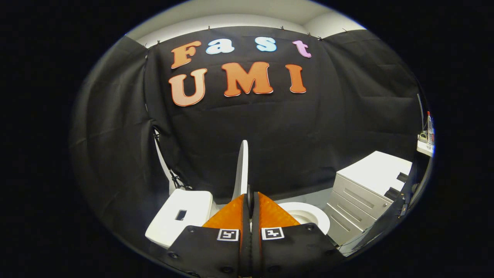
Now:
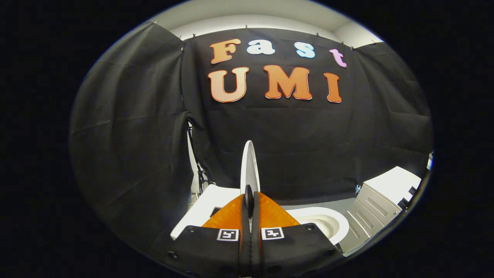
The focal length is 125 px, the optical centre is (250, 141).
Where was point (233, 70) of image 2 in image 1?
[191, 73]
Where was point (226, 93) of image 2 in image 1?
[186, 96]
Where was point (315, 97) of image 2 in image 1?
[276, 90]
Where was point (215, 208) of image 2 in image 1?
[180, 211]
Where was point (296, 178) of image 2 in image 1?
[269, 174]
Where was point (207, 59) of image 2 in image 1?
[168, 64]
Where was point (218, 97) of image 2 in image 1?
[179, 102]
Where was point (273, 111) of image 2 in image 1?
[233, 109]
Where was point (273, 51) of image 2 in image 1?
[232, 48]
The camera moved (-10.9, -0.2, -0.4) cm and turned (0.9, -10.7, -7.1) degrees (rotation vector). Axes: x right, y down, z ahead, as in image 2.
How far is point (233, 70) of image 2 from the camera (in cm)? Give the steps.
In image 1: (191, 73)
Lens distortion: too large to triangulate
Estimated depth ≈ 93.6 cm
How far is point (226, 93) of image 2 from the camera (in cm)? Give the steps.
In image 1: (186, 96)
Lens distortion: too large to triangulate
Estimated depth ≈ 101.1 cm
